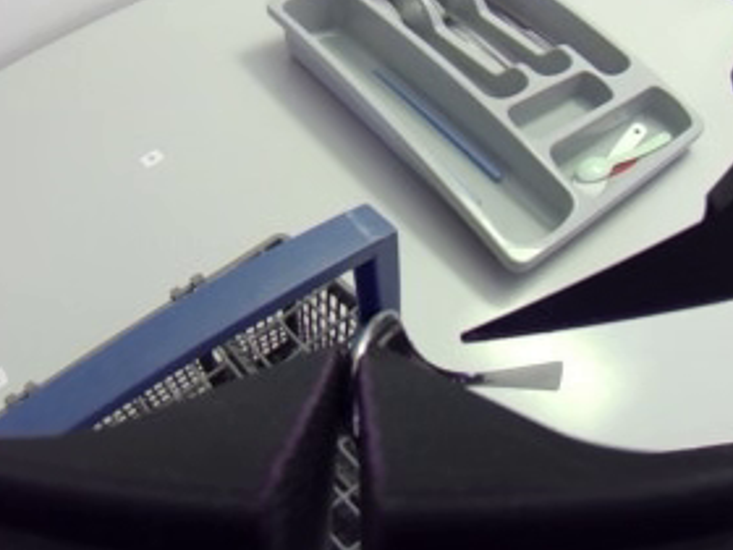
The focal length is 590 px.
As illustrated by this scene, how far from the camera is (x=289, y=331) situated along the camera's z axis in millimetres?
271

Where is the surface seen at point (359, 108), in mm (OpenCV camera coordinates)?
(-6, -143, 498)

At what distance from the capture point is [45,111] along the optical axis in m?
0.522

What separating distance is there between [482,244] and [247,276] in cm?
30.3

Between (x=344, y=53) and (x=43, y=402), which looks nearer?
(x=43, y=402)

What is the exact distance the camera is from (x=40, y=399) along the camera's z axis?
14.6 centimetres

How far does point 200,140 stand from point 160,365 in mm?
388

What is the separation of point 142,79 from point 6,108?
0.155 meters

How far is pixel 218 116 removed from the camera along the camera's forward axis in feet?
1.708

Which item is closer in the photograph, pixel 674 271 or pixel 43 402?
pixel 674 271

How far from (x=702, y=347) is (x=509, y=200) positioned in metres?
0.199

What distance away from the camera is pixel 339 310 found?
268mm

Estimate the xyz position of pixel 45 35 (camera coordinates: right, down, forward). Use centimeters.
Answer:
(-38.4, -27.4, 59.0)

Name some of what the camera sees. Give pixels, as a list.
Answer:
- drawer organizer (383, 108)

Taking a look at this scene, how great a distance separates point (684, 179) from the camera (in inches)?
19.66

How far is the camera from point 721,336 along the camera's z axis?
410mm

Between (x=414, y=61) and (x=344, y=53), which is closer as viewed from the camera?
(x=414, y=61)

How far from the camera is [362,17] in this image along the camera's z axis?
55.1cm
